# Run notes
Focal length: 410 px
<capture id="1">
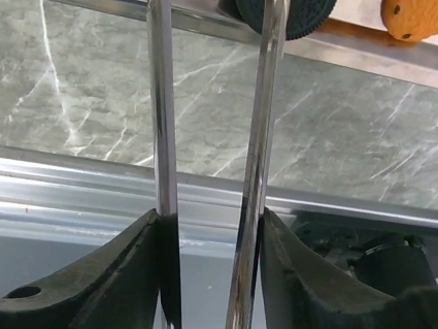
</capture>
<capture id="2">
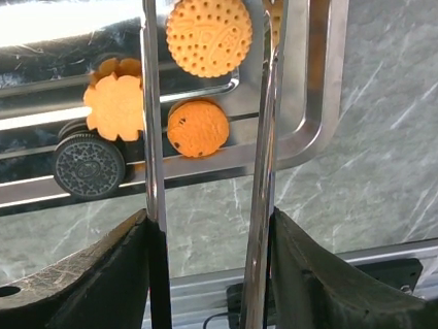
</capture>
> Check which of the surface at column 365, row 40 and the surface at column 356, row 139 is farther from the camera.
Looks like the surface at column 356, row 139.
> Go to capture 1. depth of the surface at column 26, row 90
Its depth is about 22.4 centimetres.
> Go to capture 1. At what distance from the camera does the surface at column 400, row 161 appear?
Depth: 28.9 centimetres.
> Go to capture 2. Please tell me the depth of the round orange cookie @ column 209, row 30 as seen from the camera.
I'd say 22.4 centimetres.
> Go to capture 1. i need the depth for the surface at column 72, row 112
The surface at column 72, row 112 sits about 23.7 centimetres away.
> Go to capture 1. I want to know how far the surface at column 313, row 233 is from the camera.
33.8 centimetres, roughly.
